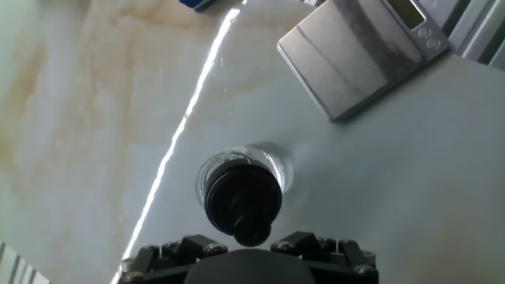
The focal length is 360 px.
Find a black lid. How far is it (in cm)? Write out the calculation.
Position in the image: (245, 194)
Endpoints: (228, 234), (256, 165)
Span in pixels = √((256 − 228)² + (234 − 165)²) = 74 px
Real span ≈ 6.0 cm
Depth = focal length × real span / span in pixels = 360 × 6.0 / 74 = 29.2 cm
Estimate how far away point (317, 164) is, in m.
0.38
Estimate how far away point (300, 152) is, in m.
0.38
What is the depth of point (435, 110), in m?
0.33
